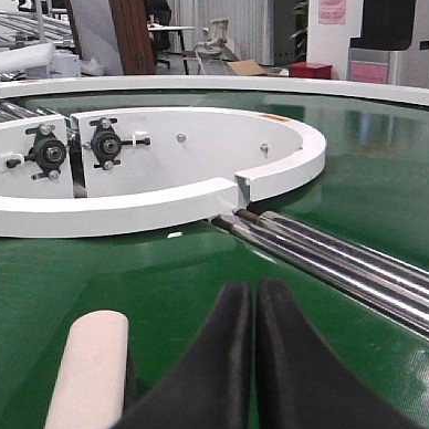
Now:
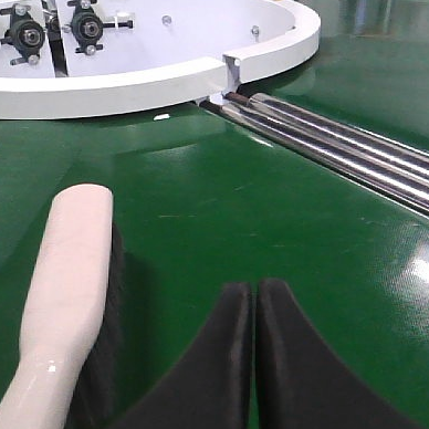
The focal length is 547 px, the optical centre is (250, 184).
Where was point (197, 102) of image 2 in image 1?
[209, 219]
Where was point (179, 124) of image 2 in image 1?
[191, 241]
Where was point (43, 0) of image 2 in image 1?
[67, 119]
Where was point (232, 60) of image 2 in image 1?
[243, 180]
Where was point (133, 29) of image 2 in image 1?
[149, 145]
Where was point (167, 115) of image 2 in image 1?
[180, 233]
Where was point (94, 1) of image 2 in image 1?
[114, 121]
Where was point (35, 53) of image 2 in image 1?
[56, 169]
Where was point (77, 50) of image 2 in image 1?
[96, 165]
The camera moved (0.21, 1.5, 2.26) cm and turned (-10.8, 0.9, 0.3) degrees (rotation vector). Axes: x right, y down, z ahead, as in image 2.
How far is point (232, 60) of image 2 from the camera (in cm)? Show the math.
Match in image 1: (243, 180)
Lens distortion: small
Corrected for the turn = (243, 180) rotated by (10.8, -0.9, -0.3) degrees = (234, 76)
Disparity in y = 76 - 60 = 16 px
Pixels from centre = 76 - 184 = -108 px
Depth = (focal length * move down - pixels from centre * move ahead) / disparity = (547 * 1.5 - (-108) * 2.26) / 16 = (820.5 - (-244.08)) / 16 = 1064.58 / 16 = 66.5 cm
